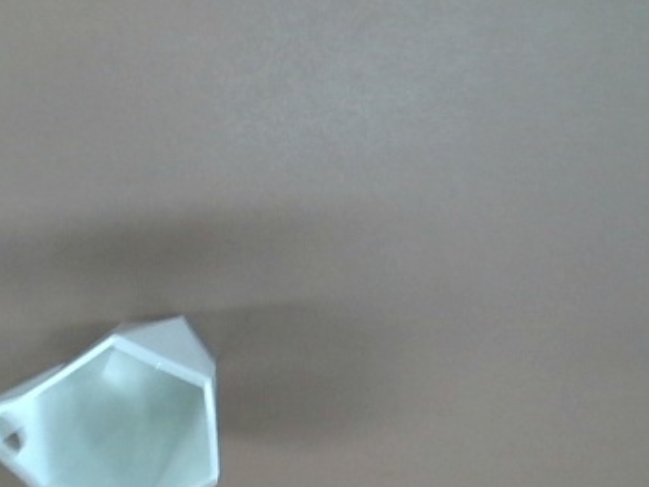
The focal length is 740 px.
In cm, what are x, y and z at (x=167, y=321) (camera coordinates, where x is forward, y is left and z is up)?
(38.1, 8.3, -4.1)

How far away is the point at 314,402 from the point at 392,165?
13.6 centimetres

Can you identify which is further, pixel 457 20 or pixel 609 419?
pixel 609 419

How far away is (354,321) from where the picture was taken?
40.4 centimetres

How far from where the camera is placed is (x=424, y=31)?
1.274 feet

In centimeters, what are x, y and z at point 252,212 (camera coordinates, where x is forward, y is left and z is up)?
(39.4, 3.9, 1.6)

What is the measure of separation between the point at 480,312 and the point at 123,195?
0.20 metres

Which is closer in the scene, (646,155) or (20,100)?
(20,100)

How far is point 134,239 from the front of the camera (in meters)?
0.39

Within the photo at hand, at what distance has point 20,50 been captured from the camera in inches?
14.75

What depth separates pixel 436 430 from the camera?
41.5 centimetres

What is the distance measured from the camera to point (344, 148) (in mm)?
393

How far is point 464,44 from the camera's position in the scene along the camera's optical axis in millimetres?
390

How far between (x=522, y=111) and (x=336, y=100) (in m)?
0.10

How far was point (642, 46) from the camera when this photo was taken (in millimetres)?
396

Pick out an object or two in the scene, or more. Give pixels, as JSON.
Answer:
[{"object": "cup", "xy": [113, 426]}]

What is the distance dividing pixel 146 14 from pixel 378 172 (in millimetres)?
144
